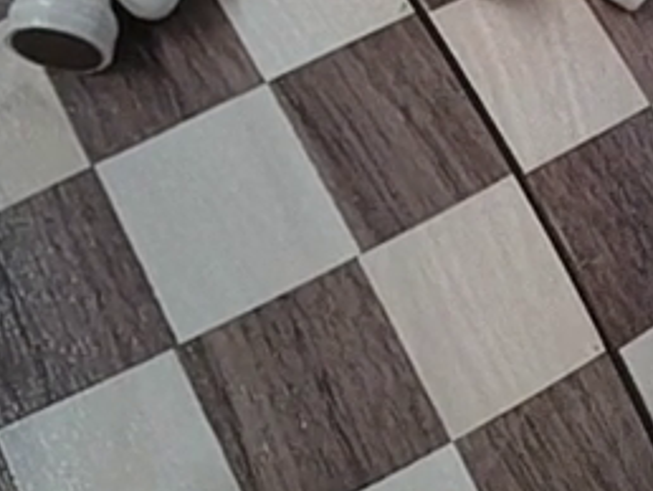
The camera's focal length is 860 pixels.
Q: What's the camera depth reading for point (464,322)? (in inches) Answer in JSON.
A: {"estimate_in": 5.0}
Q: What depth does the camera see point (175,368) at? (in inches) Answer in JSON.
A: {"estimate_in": 4.8}
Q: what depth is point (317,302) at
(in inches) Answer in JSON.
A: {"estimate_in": 5.0}
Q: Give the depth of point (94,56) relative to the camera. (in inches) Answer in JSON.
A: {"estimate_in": 4.8}
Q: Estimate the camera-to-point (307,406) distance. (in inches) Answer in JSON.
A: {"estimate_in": 4.8}
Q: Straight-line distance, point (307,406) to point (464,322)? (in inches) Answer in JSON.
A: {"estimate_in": 1.0}
